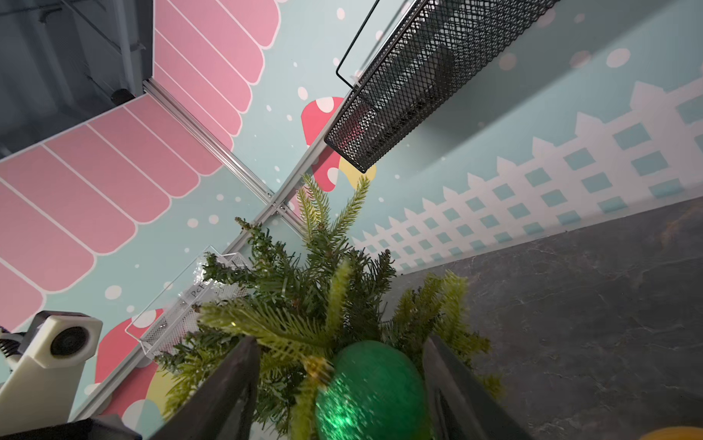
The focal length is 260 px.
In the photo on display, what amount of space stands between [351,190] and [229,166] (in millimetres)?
440

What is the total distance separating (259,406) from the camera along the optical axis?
6.73 inches

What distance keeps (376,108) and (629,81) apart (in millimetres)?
336

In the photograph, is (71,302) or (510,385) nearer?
(510,385)

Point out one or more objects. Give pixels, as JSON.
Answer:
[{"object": "green ornament", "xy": [373, 392]}]

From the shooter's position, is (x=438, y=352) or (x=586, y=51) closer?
(x=438, y=352)

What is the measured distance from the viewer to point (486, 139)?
1.528ft

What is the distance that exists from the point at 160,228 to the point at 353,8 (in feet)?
2.282

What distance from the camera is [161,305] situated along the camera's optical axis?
63.8 centimetres

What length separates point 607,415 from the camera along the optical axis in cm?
28.4

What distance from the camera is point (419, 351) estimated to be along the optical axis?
17.9 centimetres

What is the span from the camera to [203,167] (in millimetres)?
807

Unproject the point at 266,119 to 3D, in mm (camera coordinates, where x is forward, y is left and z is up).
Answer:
(685, 234, 257)

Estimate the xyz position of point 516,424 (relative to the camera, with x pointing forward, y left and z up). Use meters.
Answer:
(0.058, -0.036, -0.041)

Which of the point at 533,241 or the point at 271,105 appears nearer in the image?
the point at 533,241

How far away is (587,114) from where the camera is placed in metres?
0.379

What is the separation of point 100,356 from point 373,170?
2.404 feet

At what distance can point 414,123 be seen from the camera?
1.039 feet
